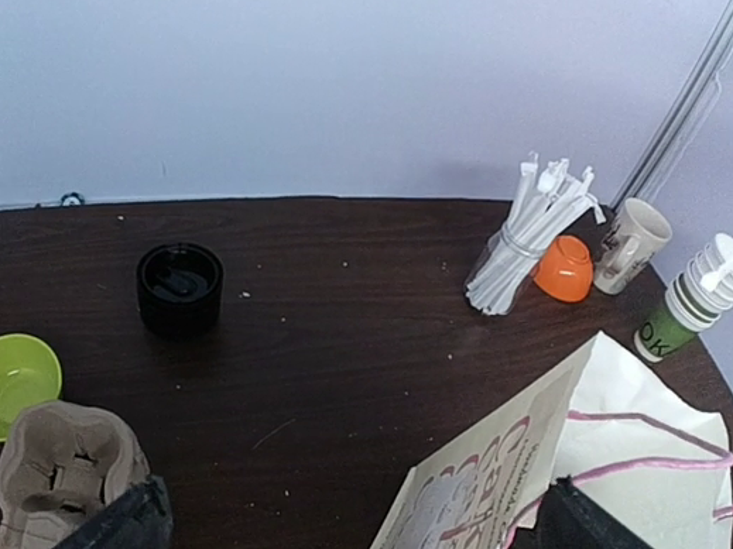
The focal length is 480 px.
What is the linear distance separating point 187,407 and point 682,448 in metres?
0.421

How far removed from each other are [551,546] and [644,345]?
664 mm

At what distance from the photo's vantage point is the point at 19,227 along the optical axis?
0.519 metres

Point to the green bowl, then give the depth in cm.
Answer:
(9,383), 37.1 cm

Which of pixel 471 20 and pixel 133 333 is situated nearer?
pixel 133 333

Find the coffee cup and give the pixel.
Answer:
[180, 290]

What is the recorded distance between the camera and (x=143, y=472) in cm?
30.3

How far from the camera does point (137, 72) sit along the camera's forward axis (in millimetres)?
492

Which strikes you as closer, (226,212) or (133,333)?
(133,333)

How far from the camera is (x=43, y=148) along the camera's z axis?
518 mm

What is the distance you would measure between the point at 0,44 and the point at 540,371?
0.780 meters

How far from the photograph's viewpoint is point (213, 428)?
0.428m

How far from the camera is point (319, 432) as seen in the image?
0.453 metres

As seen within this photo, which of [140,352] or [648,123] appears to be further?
[648,123]

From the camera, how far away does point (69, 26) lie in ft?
1.370

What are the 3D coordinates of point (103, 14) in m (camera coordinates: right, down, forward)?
(-0.295, -0.295, 0.425)

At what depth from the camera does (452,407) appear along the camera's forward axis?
509 millimetres

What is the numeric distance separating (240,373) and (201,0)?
41.7cm

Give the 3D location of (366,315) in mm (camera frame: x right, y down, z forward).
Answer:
(0, 49, 567)
